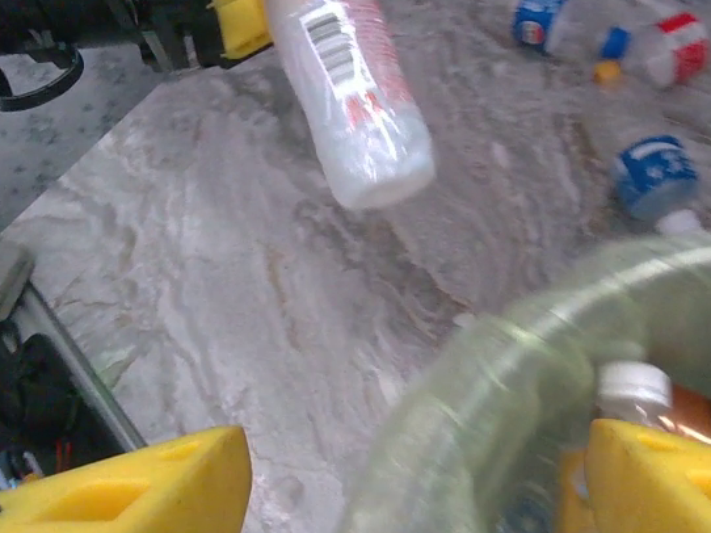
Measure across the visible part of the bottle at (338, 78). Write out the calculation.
Actual size: about 5.3 cm
Edge pixels: (297, 96), (395, 56)
Size in pixels = sqrt((395 - 297)^2 + (96 - 56)^2) = 106 px
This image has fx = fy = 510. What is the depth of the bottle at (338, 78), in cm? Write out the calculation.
Depth = focal length * actual size / size in pixels = 510 * 5.3 / 106 = 25.5 cm
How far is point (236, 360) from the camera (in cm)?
50.7
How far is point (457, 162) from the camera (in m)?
0.537
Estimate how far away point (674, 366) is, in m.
0.259
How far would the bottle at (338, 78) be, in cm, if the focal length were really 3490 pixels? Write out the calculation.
Depth = focal length * actual size / size in pixels = 3490 * 5.3 / 106 = 174.5 cm
